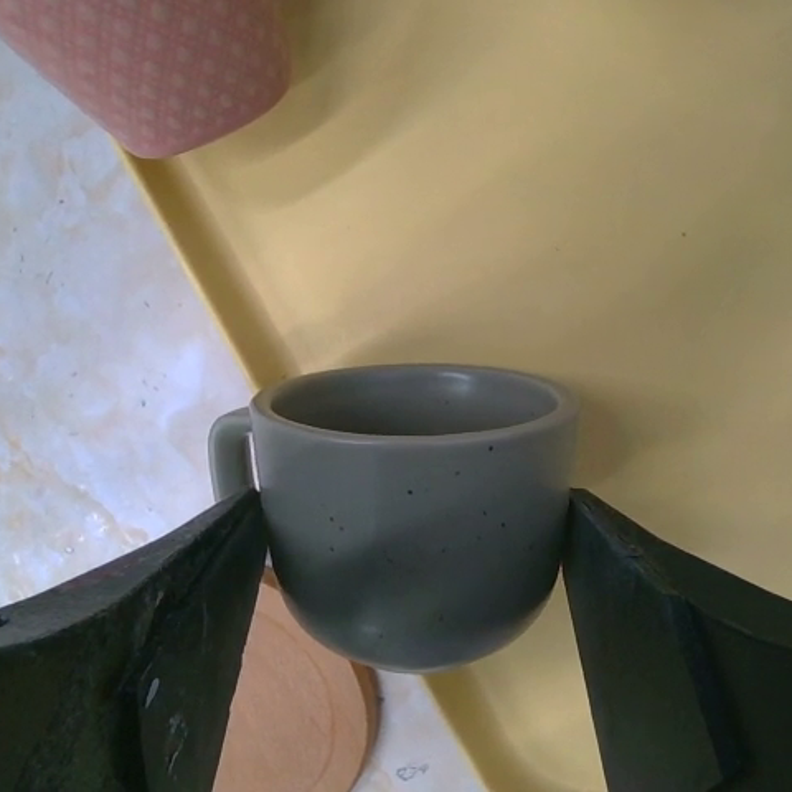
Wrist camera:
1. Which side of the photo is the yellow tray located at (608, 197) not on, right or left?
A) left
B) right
A
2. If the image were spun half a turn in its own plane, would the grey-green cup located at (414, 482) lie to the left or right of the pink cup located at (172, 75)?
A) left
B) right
A
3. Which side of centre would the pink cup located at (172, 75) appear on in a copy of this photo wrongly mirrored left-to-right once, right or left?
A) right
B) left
A
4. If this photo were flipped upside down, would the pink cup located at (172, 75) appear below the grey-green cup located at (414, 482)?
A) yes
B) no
A
